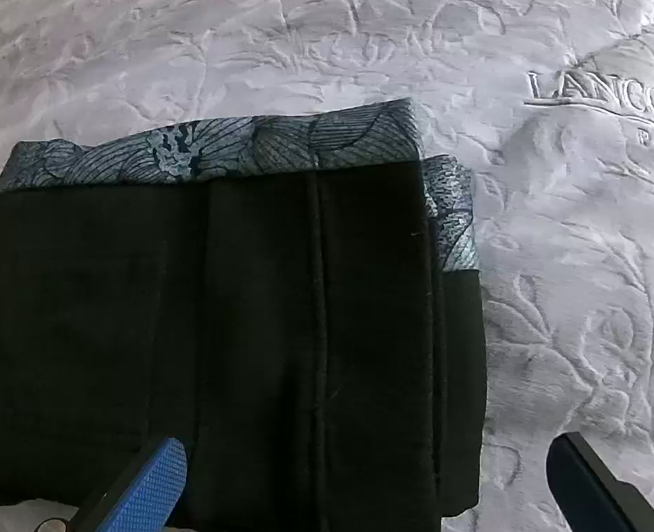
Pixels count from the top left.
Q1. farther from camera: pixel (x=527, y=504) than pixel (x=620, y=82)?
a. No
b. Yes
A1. a

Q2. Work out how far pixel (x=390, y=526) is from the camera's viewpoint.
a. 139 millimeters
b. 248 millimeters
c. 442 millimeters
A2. a

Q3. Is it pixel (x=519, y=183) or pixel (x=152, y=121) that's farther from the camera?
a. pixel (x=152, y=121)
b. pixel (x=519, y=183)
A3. a

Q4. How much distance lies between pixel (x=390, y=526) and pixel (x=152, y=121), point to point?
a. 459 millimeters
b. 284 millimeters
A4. b

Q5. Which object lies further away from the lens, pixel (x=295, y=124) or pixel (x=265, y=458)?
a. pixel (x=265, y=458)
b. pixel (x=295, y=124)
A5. b

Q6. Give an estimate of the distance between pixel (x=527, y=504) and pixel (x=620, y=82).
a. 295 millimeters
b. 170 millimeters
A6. a

